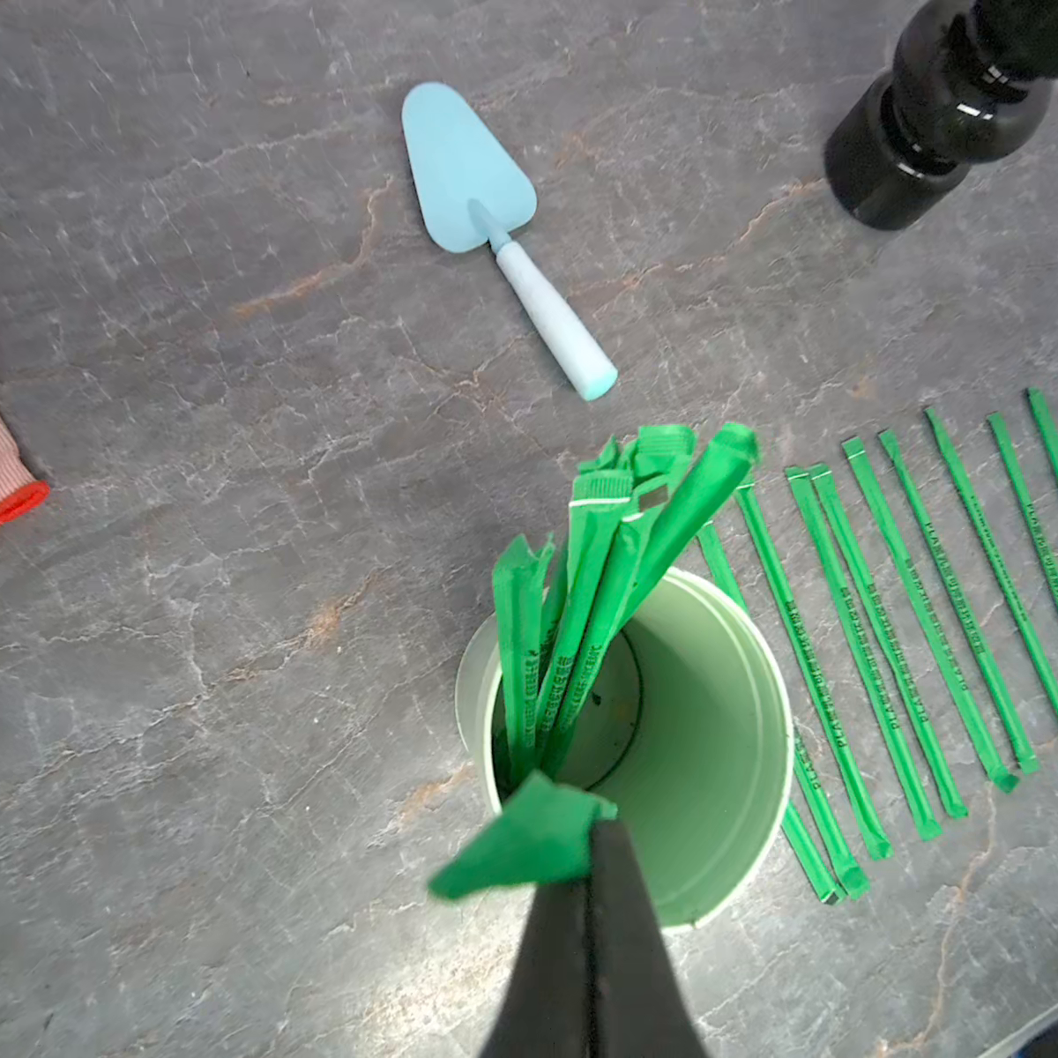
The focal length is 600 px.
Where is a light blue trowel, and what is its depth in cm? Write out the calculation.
Pixel: (475, 189)
Endpoints: (402, 112), (616, 376)
Apparent size = √((616 − 402)² + (376 − 112)²) = 340 px
Actual size ≈ 19.6 cm
Depth = focal length × actual size / apparent size = 600 × 19.6 / 340 = 34.6 cm
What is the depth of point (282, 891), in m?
0.289
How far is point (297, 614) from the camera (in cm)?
31.1
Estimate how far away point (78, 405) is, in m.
0.303
